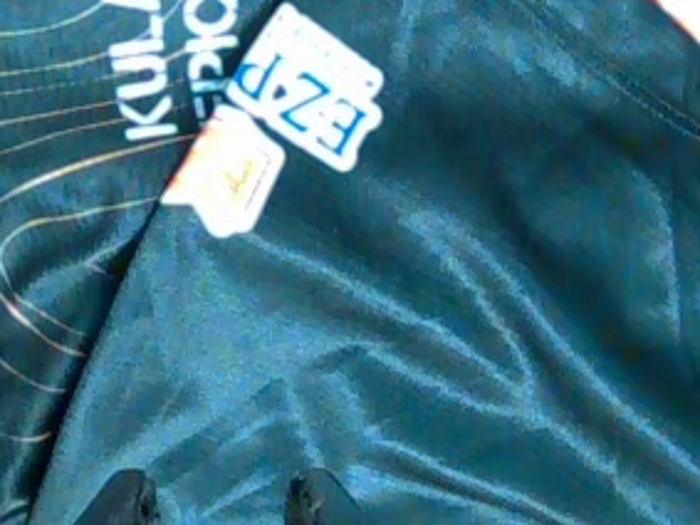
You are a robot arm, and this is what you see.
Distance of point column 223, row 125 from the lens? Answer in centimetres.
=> 17.9 cm
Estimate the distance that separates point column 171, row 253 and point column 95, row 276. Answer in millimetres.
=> 20 mm
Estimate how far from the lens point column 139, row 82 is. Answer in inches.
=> 6.9 in
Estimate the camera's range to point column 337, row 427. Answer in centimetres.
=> 21.4 cm
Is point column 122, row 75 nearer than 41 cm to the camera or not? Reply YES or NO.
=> YES
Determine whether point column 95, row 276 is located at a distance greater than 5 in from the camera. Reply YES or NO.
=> YES
